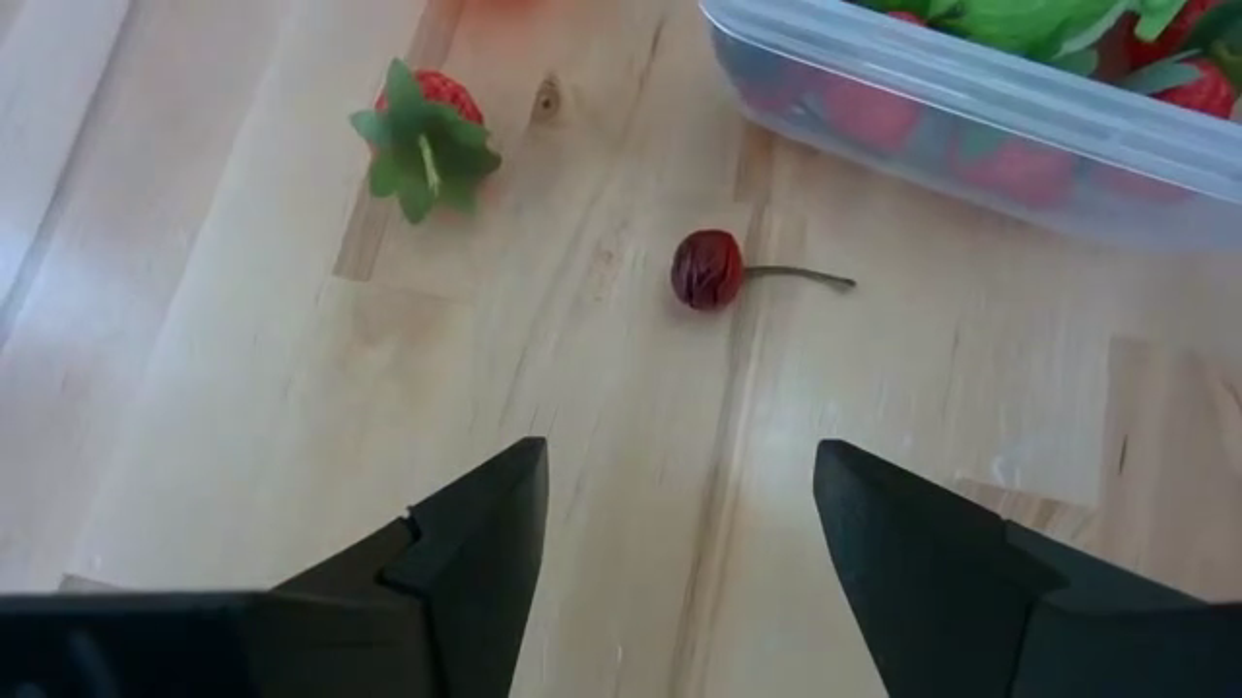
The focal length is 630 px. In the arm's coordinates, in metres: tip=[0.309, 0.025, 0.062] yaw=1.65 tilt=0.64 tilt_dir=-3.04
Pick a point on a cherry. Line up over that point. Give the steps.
Cherry: pixel (709, 268)
Spot straight below the gripper: (670, 491)
Gap right in the image ≈ 0.010 m
Gap up in the image ≈ 0.055 m
Image right, in the arm's axes = (cos(yaw), sin(yaw)) = (cos(1.65), sin(1.65)) = (-0.079, 0.997)
Image up, in the arm's axes = (-sin(yaw), cos(yaw)) = (-0.997, -0.079)
Move = gap right × image right + gap up × image up = 0.010 × (-0.079, 0.997) + 0.055 × (-0.997, -0.079) = (-0.056, 0.006) m
Target = tip + move = (0.309, 0.025) + (-0.056, 0.006) = (0.253, 0.031) m
Distance to move = √((-0.056)² + 0.006²) = 0.056 m
Lined up before moving (within 0.02 m)? 0.056 ≥ 0.02, so no
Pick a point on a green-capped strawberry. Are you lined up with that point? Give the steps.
Green-capped strawberry: pixel (429, 144)
Spot straight below the gripper: (670, 491)
Gap right in the image ≈ -0.061 m
Gap up in the image ≈ 0.086 m
Image right, in the arm's axes = (cos(yaw), sin(yaw)) = (cos(1.65), sin(1.65)) = (-0.079, 0.997)
Image up, in the arm's axes = (-sin(yaw), cos(yaw)) = (-0.997, -0.079)
Move = gap right × image right + gap up × image up = -0.061 × (-0.079, 0.997) + 0.086 × (-0.997, -0.079) = (-0.081, -0.068) m
Target = tip + move = (0.309, 0.025) + (-0.081, -0.068) = (0.228, -0.043) m
Distance to move = √((-0.081)² + (-0.068)²) = 0.106 m
Lined up (within 0.02 m)? 0.106 ≥ 0.02, so no
